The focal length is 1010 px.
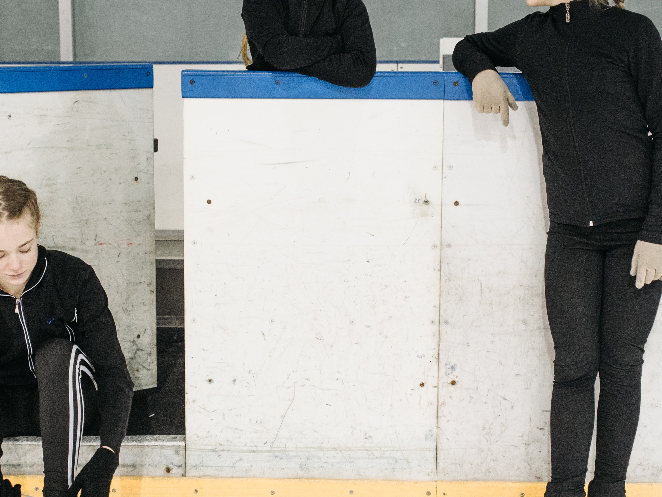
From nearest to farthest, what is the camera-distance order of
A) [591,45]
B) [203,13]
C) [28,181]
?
[591,45] < [28,181] < [203,13]

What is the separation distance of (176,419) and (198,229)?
0.56 m

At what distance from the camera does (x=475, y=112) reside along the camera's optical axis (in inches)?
78.2

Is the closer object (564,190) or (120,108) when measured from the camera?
(564,190)

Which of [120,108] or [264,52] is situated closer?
[264,52]

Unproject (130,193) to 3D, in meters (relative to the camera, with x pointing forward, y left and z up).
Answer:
(2.49, 0.49, 0.13)

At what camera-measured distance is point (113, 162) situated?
8.02 ft

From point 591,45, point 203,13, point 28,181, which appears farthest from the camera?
point 203,13

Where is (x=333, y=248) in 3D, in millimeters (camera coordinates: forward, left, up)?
(2039, -5, -1)

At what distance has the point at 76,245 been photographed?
2.40 meters

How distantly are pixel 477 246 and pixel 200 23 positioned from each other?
14.6 ft

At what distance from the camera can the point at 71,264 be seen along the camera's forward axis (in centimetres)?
196

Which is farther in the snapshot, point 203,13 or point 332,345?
point 203,13

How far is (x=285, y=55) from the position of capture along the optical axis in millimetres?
1937

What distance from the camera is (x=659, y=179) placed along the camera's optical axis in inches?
70.3

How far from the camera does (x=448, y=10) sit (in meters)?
6.06

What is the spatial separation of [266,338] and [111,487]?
45cm

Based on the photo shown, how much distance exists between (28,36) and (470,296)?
4741mm

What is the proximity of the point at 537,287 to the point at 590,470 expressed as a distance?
1.31 feet

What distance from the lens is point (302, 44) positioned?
1.94 metres

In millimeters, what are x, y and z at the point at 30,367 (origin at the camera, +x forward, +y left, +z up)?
(1982, 595, -235)

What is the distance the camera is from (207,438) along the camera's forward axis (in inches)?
82.3

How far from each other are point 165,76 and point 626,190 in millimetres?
4301
